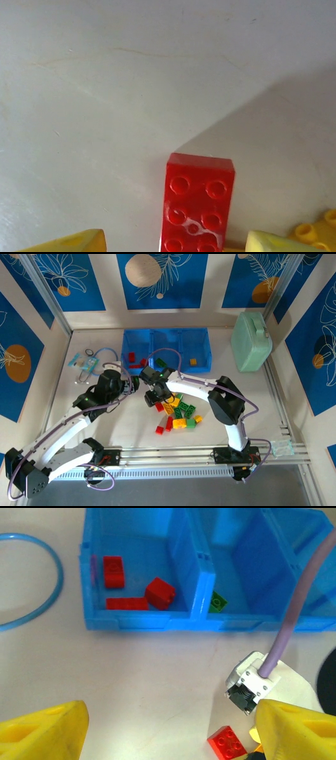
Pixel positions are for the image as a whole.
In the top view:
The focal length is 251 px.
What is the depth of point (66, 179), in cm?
14.4
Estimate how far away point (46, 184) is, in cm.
14.6
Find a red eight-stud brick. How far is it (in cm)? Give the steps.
Location: (195, 220)
Endpoints: (162, 215), (227, 223)
Apparent span = sqrt((227 - 162)**2 + (223 - 215)**2) = 65 px
Real span ~ 3.0 cm
Distance from the camera = focal length * real span / apparent span = 251 * 3.0 / 65 = 11.6 cm
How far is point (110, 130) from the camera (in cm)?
13.2
